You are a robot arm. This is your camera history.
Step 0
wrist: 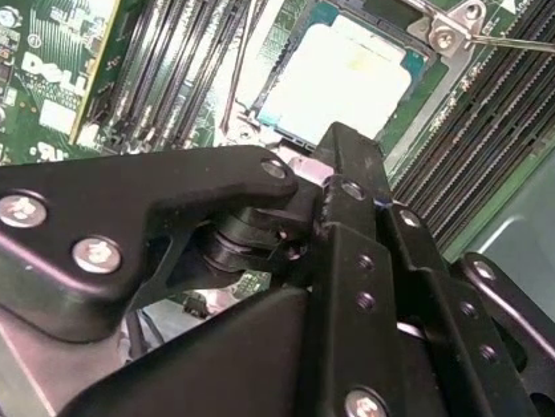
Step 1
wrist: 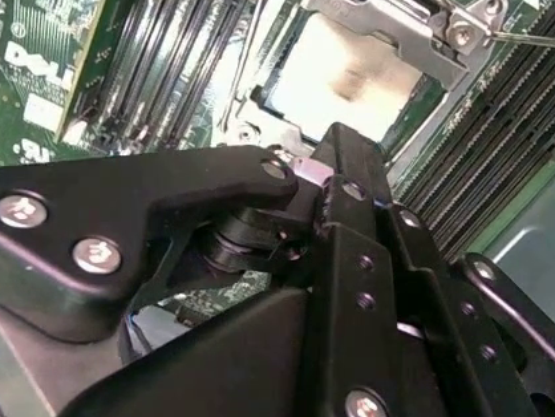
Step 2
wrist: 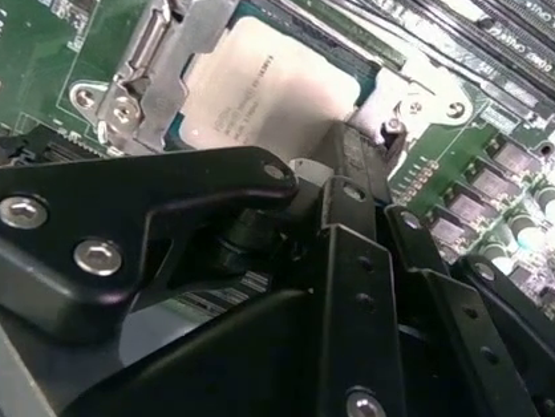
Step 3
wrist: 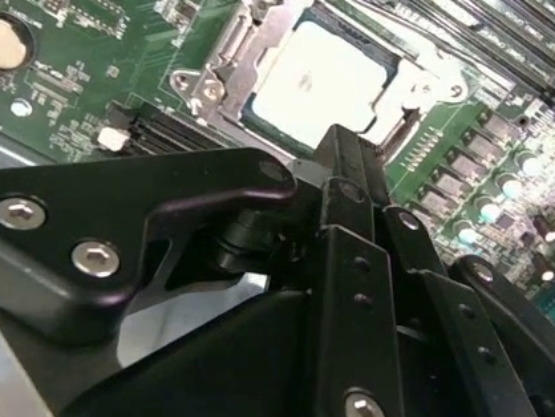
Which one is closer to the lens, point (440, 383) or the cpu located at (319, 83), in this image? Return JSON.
{"value": "point (440, 383)"}

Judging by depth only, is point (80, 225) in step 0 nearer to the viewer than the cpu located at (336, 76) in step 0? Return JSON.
{"value": true}

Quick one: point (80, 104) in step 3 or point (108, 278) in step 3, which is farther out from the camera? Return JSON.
{"value": "point (80, 104) in step 3"}

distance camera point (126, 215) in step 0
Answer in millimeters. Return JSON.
{"value_mm": 83}

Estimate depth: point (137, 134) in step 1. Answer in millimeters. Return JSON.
{"value_mm": 200}

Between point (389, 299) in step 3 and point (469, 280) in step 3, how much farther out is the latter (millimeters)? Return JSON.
{"value_mm": 26}

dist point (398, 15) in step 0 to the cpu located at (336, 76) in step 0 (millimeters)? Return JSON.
{"value_mm": 31}

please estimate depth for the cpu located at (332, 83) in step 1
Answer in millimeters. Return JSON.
{"value_mm": 181}

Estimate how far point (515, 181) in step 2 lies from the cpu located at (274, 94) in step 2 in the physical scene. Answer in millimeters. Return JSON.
{"value_mm": 81}

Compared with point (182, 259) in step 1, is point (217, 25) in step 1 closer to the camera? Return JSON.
{"value": false}

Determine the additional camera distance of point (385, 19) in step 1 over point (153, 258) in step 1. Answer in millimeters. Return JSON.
{"value_mm": 60}

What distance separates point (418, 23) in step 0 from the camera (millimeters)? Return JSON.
{"value_mm": 183}

